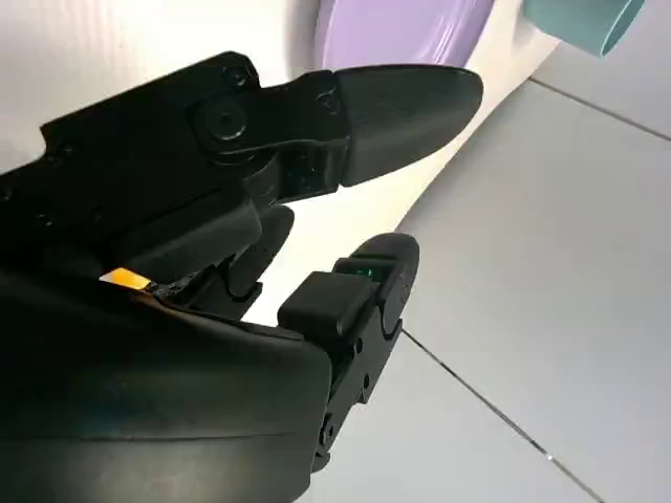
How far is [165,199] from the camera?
65 mm

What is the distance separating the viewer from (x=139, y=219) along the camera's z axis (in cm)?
6.4

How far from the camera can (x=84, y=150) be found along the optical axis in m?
0.063

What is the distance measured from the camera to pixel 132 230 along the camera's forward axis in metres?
0.064

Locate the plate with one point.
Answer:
[409,25]

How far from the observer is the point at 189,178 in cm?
6.5

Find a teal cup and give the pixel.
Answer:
(582, 21)

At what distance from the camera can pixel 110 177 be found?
0.207ft

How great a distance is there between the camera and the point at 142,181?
6.4 centimetres

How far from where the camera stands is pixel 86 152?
63 millimetres
